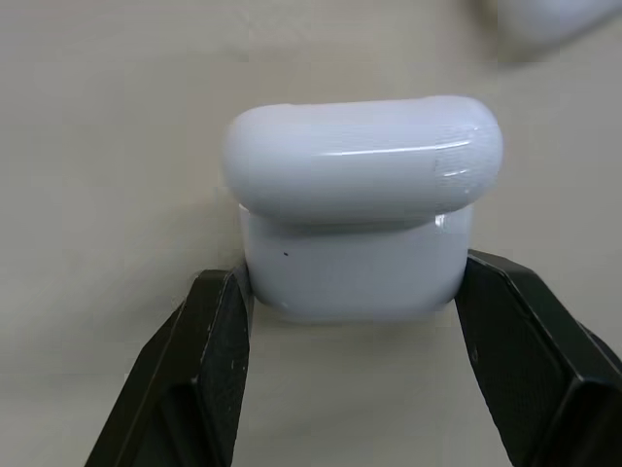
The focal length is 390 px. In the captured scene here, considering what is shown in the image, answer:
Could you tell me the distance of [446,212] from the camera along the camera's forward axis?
72mm

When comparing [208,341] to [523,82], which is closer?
[208,341]

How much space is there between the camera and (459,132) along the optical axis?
0.065m

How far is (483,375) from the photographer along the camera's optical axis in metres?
0.079

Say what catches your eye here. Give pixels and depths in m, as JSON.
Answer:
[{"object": "case", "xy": [359, 209], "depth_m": 0.068}]

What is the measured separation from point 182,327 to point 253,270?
0.025 meters

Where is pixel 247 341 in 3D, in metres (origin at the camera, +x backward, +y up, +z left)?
(-0.086, -0.023, 0.013)

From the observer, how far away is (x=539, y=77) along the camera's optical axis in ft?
0.331

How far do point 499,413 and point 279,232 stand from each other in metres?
0.056

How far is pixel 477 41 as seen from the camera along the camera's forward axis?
0.100 meters

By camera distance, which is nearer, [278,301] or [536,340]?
[536,340]

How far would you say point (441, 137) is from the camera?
6.5 cm

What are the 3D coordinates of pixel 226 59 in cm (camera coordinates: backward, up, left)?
(-10.4, 4.8, 2.2)

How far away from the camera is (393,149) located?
64 mm

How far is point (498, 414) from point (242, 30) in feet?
0.359

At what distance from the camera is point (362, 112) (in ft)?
0.223

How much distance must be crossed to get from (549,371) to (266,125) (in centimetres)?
6.2
